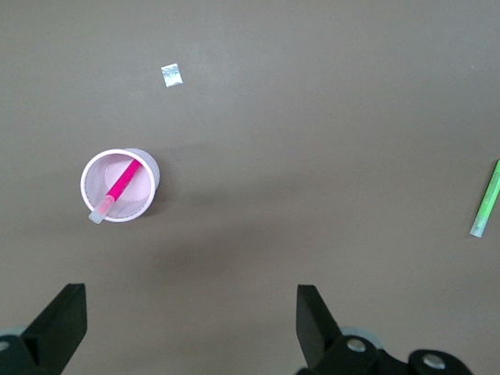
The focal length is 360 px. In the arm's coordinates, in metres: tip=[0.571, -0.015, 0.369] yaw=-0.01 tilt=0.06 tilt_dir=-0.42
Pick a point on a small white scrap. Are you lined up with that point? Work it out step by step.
Small white scrap: pixel (170, 71)
Where the gripper would land: (196, 172)
Error right in the picture ≈ -0.032 m
Error up in the picture ≈ 0.149 m
Picture right, in the arm's axes = (cos(yaw), sin(yaw)) = (cos(-0.01), sin(-0.01)) = (1.000, -0.010)
Picture up, in the arm's axes = (-sin(yaw), cos(yaw)) = (0.010, 1.000)
Move = error right * picture right + error up * picture up = -0.032 * (1.000, -0.010) + 0.149 * (0.010, 1.000) = (-0.031, 0.149) m
Goal = tip + move = (0.571, -0.015) + (-0.031, 0.149) = (0.540, 0.134) m
Distance to move = sqrt((-0.031)^2 + 0.149^2) = 0.152 m
Lined up (within 0.02 m)? 0.152 >= 0.02, so no
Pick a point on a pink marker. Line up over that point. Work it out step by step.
Pink marker: pixel (100, 209)
Where the gripper would land: (196, 172)
Error right in the picture ≈ -0.115 m
Error up in the picture ≈ -0.026 m
Picture right, in the arm's axes = (cos(yaw), sin(yaw)) = (cos(-0.01), sin(-0.01)) = (1.000, -0.010)
Picture up, in the arm's axes = (-sin(yaw), cos(yaw)) = (0.010, 1.000)
Move = error right * picture right + error up * picture up = -0.115 * (1.000, -0.010) + (-0.026) * (0.010, 1.000) = (-0.115, -0.025) m
Goal = tip + move = (0.571, -0.015) + (-0.115, -0.025) = (0.456, -0.040) m
Distance to move = sqrt((-0.115)^2 + (-0.025)^2) = 0.118 m
Already lined up (within 0.02 m)? 0.118 >= 0.02, so no
